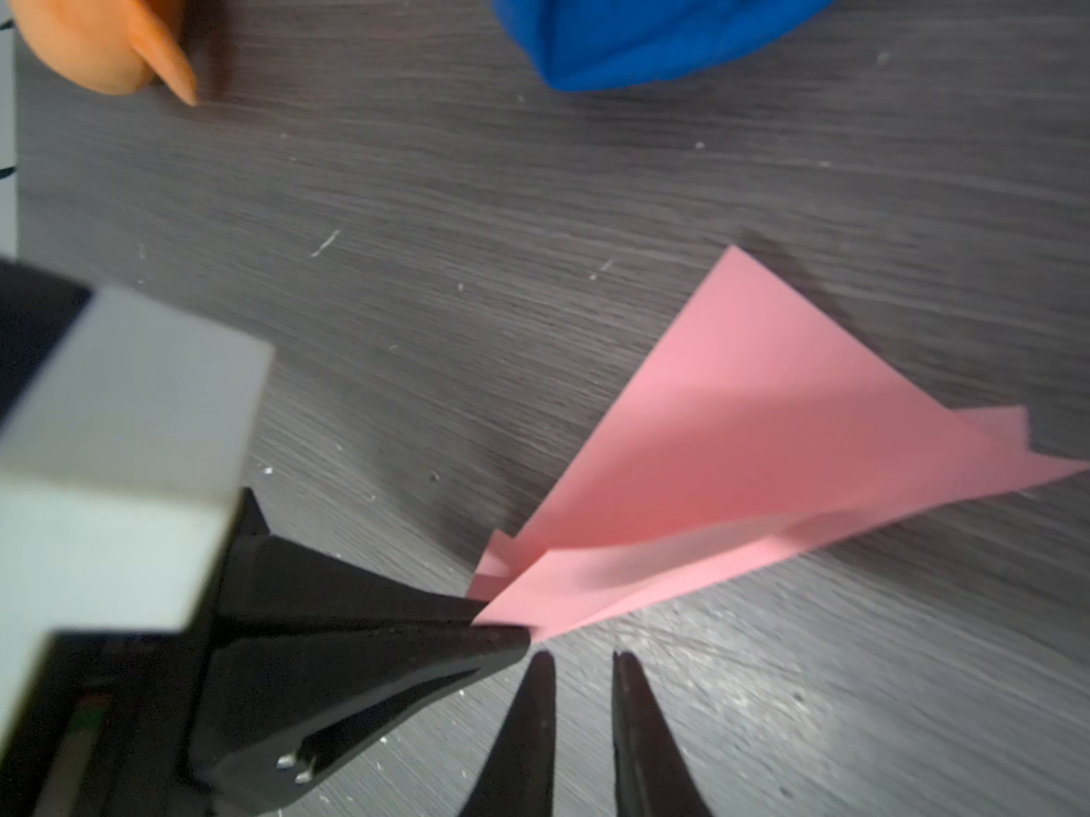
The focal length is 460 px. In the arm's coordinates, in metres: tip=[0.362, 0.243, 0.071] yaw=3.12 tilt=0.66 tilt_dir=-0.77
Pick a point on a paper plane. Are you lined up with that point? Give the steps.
Paper plane: pixel (738, 453)
Going straight down, the gripper lands at: (665, 583)
Error right in the picture ≈ 0.021 m
Error up in the picture ≈ 0.038 m
Picture right, in the arm's axes = (cos(yaw), sin(yaw)) = (cos(3.12), sin(3.12)) = (-1.000, 0.022)
Picture up, in the arm's axes = (-sin(yaw), cos(yaw)) = (-0.022, -1.000)
Move = error right × picture right + error up × picture up = 0.021 × (-1.000, 0.022) + 0.038 × (-0.022, -1.000) = (-0.022, -0.038) m
Target = tip + move = (0.362, 0.243) + (-0.022, -0.038) = (0.340, 0.205) m
Length of the move = √((-0.022)² + (-0.038)²) = 0.044 m
Lined up (within 0.02 m)? 0.044 ≥ 0.02, so no
